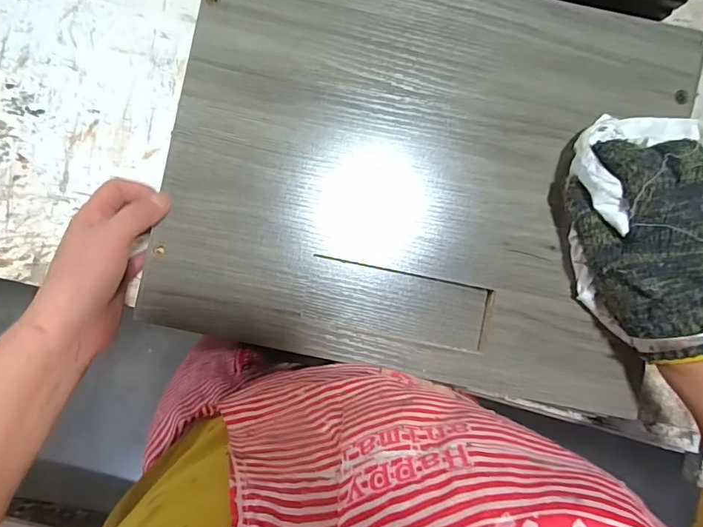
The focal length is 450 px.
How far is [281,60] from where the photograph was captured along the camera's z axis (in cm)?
32.6

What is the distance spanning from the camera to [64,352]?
0.260m

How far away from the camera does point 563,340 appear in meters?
0.359

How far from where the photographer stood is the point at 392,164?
1.127ft

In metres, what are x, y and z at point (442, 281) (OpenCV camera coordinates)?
(0.067, 0.013, 0.356)

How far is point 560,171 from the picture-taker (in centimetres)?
35.3

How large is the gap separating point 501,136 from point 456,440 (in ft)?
0.773

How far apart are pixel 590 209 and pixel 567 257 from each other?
0.045 meters

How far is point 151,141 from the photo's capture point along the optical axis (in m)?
0.375

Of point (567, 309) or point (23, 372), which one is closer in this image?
point (23, 372)

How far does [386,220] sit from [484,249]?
0.253ft

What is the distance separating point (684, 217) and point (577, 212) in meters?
0.059

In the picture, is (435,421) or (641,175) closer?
(435,421)

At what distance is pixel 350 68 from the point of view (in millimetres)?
333

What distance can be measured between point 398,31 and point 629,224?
208 millimetres

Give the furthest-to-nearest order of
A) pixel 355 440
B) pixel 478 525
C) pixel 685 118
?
1. pixel 685 118
2. pixel 355 440
3. pixel 478 525

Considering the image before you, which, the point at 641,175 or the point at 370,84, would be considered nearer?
the point at 641,175

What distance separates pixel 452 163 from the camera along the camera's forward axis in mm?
347

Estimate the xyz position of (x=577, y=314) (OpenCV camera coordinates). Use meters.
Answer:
(0.166, 0.037, 0.362)

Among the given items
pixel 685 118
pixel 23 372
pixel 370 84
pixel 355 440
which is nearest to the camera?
pixel 355 440

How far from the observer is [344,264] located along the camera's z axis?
1.131ft

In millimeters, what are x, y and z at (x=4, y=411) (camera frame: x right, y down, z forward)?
(-194, 82, 239)

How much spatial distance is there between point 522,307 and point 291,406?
0.196 metres
